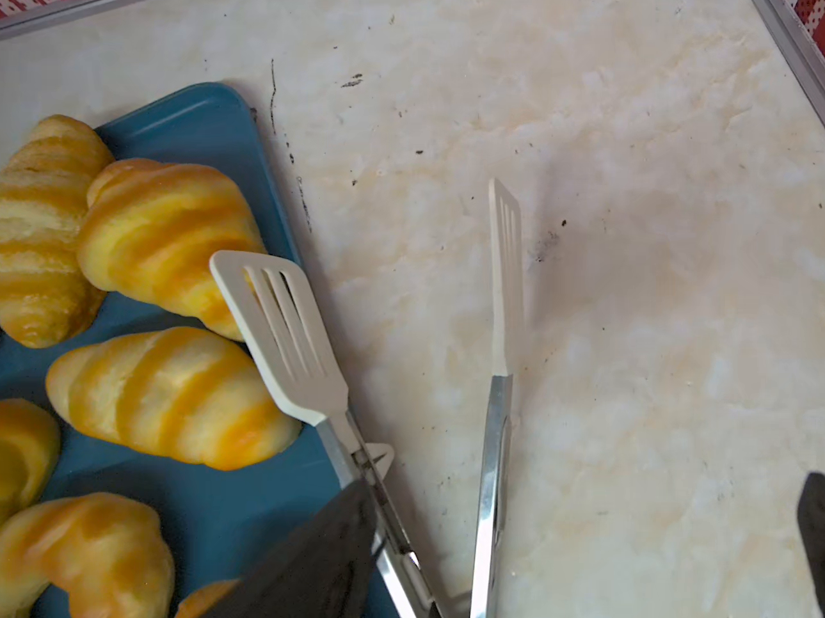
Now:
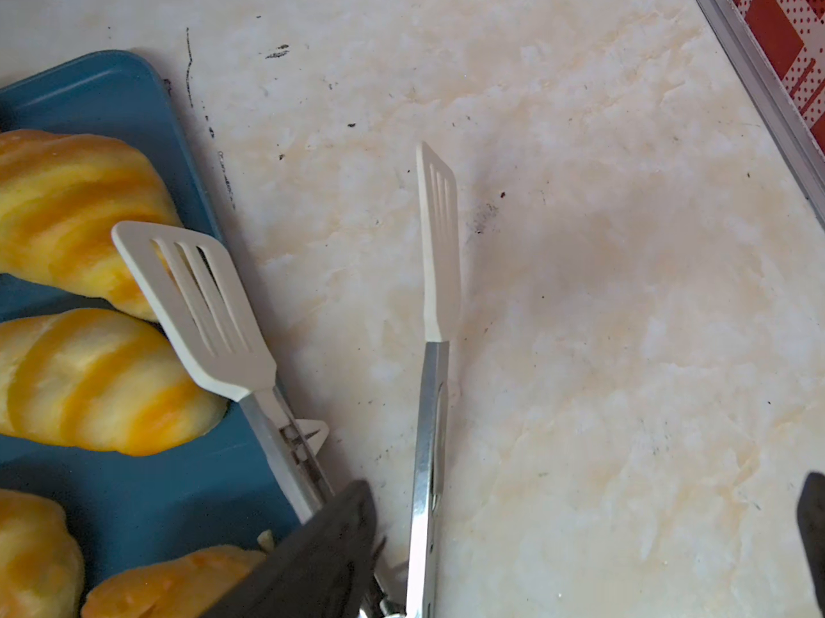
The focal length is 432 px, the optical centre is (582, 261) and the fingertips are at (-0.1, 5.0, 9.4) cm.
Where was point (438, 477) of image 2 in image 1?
[501, 511]
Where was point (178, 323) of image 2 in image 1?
[264, 348]
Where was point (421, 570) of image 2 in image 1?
[483, 603]
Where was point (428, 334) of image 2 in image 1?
[495, 367]
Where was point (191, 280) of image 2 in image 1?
[274, 306]
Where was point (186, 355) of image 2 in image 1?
[270, 379]
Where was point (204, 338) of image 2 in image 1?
[286, 362]
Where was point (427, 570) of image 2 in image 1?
[488, 604]
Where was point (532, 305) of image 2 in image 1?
[593, 337]
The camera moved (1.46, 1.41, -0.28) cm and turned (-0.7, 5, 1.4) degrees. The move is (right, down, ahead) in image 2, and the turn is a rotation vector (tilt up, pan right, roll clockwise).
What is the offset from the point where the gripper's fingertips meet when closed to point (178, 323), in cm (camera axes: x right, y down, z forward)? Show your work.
Match in image 1: (264, 348)
Lens distortion: small
Corrected for the turn = (264, 348) rotated by (0.7, -5, -1.4) degrees = (205, 357)
Parallax in y = 357 - 323 = 34 px
Pixels from centre = 357 - 261 = 96 px
Depth = (focal length * move down - pixels from centre * move ahead) / parallax = (432 * 1.41 - 96 * (-0.28)) / 34 = (609.12 - (-26.88)) / 34 = 636 / 34 = 18.7 cm
Right of the camera ≈ -17.6 cm
Down from the camera ≈ 2.5 cm
From the fingertips = (right, down, depth) - fingertips = (-17.6, 2.5, 18.7) - (-0.1, 5.0, 9.4) = (-17.5, -2.5, 9.3) cm
Between the fingers? no
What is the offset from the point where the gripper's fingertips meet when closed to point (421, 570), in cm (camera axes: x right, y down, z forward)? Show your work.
Match in image 1: (483, 603)
Lens distortion: small
Corrected for the turn = (483, 603) rotated by (0.7, -5, -1.4) degrees = (452, 605)
Parallax in y = 605 - 570 = 35 px
Pixels from centre = 605 - 261 = 344 px
Depth = (focal length * move down - pixels from centre * move ahead) / parallax = (432 * 1.41 - 344 * (-0.28)) / 35 = (609.12 - (-96.32)) / 35 = 705.44 / 35 = 20.2 cm
Right of the camera ≈ -7.5 cm
Down from the camera ≈ 13.6 cm
From the fingertips = (right, down, depth) - fingertips = (-7.5, 13.6, 20.2) - (-0.1, 5.0, 9.4) = (-7.4, 8.6, 10.8) cm
Between the fingers? no
